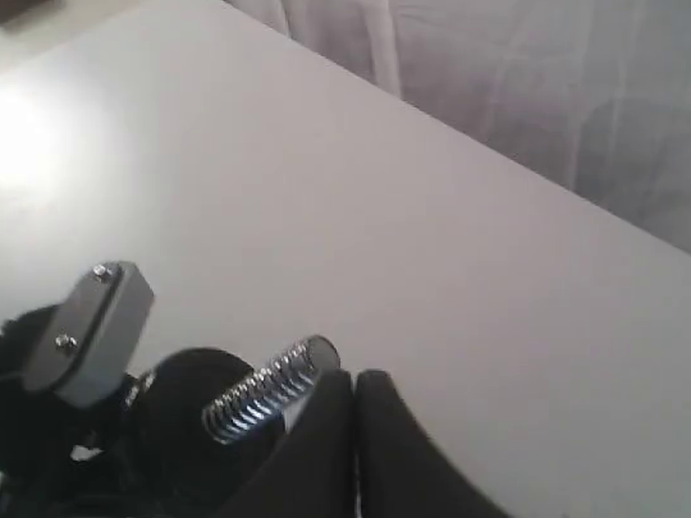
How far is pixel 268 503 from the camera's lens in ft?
0.25

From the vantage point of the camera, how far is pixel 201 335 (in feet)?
1.91

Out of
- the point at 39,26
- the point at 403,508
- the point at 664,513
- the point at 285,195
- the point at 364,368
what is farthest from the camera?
the point at 39,26

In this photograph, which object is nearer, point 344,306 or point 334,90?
point 344,306

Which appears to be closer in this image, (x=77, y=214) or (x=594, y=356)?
(x=594, y=356)

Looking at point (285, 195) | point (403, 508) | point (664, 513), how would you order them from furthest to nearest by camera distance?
1. point (285, 195)
2. point (664, 513)
3. point (403, 508)

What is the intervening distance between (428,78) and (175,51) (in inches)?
14.32

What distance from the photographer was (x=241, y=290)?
610 millimetres

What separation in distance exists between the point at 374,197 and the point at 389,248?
7.4cm

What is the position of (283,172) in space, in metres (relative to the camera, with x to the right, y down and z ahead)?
(-0.070, -0.099, 0.712)

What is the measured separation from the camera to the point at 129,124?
2.625ft

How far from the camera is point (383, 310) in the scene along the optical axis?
0.58 metres

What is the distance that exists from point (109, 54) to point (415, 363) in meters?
0.67

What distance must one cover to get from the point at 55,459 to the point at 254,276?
0.34m

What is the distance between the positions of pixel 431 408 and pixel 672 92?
1.141ft

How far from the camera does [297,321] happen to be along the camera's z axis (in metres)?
0.58

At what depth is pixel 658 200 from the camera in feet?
2.12

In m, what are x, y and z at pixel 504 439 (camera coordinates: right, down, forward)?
(0.123, 0.139, 0.491)

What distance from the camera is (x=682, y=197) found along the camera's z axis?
0.62 m

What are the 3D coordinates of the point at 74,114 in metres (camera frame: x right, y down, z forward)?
(-0.354, -0.189, 0.828)

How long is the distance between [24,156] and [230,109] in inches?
10.19

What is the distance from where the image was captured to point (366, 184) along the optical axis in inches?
26.93

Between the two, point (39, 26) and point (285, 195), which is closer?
point (285, 195)
